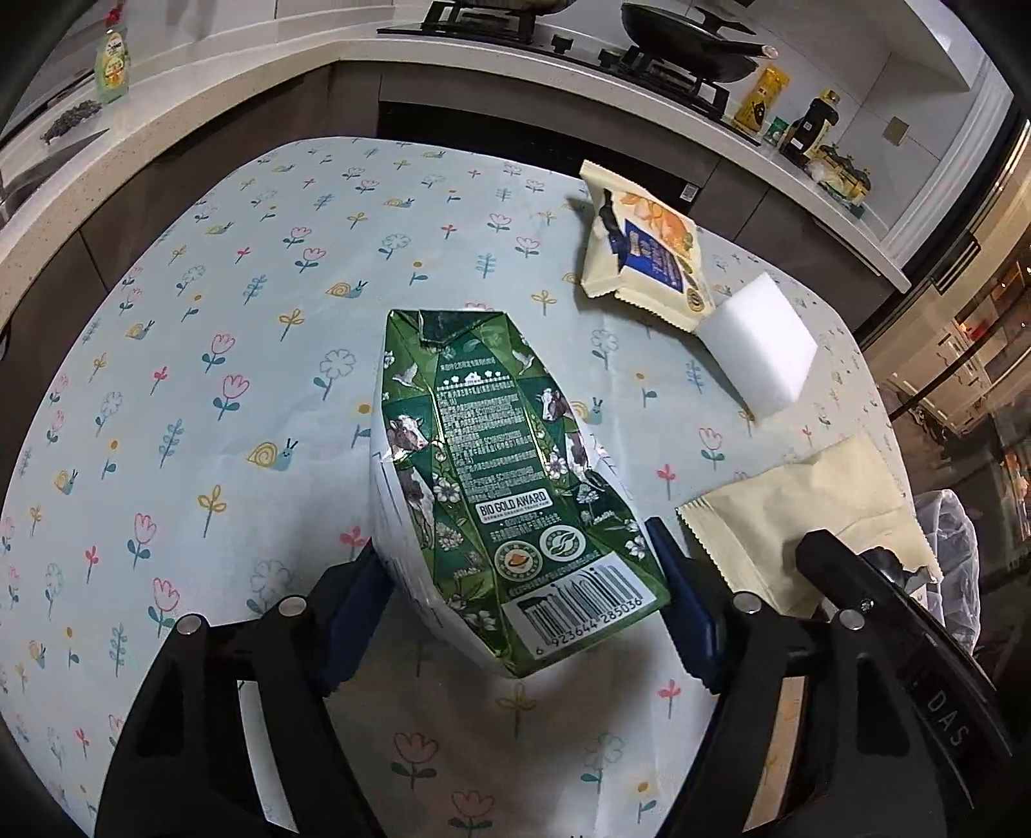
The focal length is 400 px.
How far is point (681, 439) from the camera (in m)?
0.186
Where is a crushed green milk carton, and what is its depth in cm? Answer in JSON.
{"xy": [490, 465], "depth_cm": 10.5}
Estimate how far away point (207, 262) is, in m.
0.180
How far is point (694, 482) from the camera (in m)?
0.175
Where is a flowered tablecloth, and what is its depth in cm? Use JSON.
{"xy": [192, 419], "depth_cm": 13.4}
